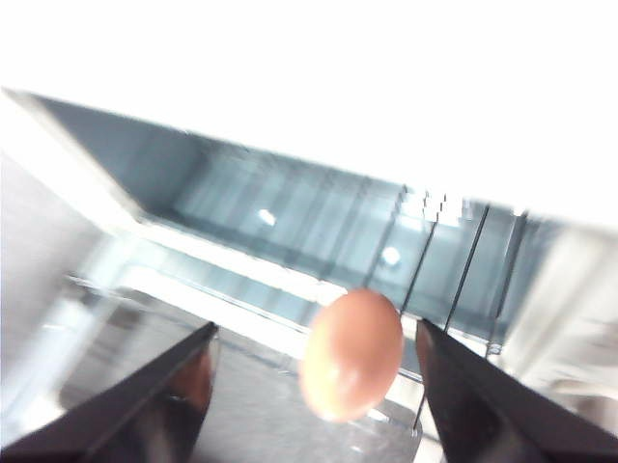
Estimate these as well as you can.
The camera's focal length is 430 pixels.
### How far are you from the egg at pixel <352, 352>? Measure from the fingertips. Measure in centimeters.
7.2 centimeters

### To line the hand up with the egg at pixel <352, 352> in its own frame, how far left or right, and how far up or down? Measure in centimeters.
right by 1.5 centimeters, then down by 4.6 centimeters

